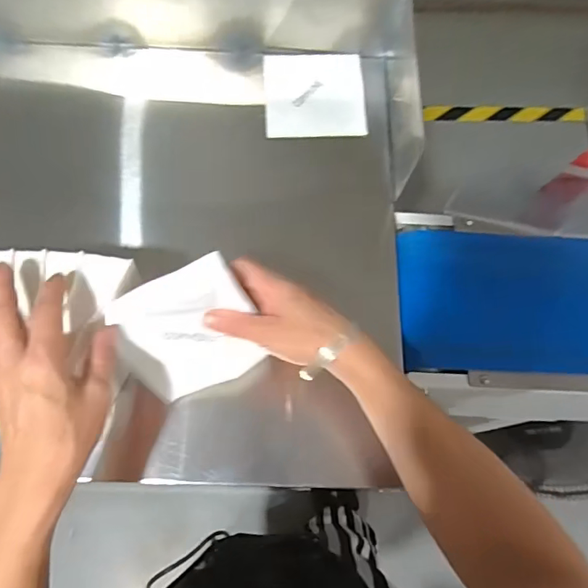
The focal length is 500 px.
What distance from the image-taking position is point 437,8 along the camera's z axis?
7.083 feet

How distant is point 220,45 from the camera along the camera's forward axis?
2.021 ft

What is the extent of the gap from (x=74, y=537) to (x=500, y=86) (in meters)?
2.363

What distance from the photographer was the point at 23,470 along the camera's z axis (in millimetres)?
285

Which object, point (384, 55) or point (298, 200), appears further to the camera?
point (298, 200)

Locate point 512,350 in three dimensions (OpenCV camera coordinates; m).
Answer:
(0.242, 0.065, 0.568)

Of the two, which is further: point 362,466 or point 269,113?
point 269,113

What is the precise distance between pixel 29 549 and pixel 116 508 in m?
1.084

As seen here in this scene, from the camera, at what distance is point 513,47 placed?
218.7 cm

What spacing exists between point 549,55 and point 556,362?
2038mm

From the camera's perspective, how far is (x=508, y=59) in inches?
87.38

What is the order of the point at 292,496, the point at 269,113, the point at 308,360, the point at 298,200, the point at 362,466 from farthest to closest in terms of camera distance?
the point at 292,496 → the point at 298,200 → the point at 269,113 → the point at 362,466 → the point at 308,360

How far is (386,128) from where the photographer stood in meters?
0.597

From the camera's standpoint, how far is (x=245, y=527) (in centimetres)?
125.9

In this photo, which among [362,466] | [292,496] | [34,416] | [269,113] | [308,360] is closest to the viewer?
[34,416]

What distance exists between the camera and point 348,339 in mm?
395

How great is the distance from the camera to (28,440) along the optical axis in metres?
0.290

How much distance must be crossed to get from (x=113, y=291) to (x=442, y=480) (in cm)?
28.5

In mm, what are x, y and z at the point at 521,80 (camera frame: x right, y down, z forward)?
(958, -899, 2246)

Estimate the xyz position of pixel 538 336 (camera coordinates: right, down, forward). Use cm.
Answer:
(26.7, 4.8, 56.1)

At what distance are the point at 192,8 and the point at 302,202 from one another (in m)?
0.263

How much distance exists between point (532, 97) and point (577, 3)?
351 millimetres

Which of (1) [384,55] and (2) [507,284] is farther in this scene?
(1) [384,55]
